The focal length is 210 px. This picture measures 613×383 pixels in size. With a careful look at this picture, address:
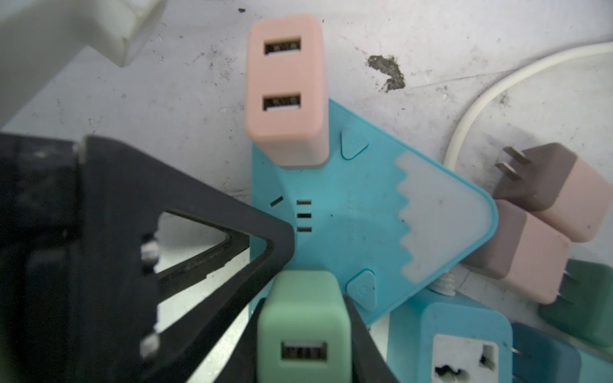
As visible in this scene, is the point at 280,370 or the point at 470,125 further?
the point at 470,125

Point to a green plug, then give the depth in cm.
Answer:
[303,324], 5.9 cm

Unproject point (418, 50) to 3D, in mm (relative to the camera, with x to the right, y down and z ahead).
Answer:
(87, -95, 162)

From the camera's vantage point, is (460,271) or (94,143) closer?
(94,143)

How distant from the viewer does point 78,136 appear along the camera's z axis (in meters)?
0.144

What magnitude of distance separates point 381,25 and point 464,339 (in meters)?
0.196

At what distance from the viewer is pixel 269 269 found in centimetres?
9.1

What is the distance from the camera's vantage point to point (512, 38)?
6.55 inches

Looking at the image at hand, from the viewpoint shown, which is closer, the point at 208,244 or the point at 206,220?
the point at 206,220

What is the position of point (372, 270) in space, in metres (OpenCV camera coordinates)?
(0.032, 0.037, 0.100)

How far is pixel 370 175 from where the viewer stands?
0.105m

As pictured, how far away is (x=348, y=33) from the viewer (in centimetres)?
16.1

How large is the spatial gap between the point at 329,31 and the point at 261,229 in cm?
14.9

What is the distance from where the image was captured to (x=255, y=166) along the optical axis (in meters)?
0.114

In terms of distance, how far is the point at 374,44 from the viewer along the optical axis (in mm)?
161

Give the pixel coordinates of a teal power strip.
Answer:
[348, 211]

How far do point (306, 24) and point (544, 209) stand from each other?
0.161 metres

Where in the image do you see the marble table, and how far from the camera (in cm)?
(148,99), 14.9 cm

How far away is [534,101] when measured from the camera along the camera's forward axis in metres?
0.161

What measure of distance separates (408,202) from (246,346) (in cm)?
8.5

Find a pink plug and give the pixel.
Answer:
[285, 92]

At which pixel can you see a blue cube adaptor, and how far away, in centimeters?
[448, 337], 10.8 centimeters
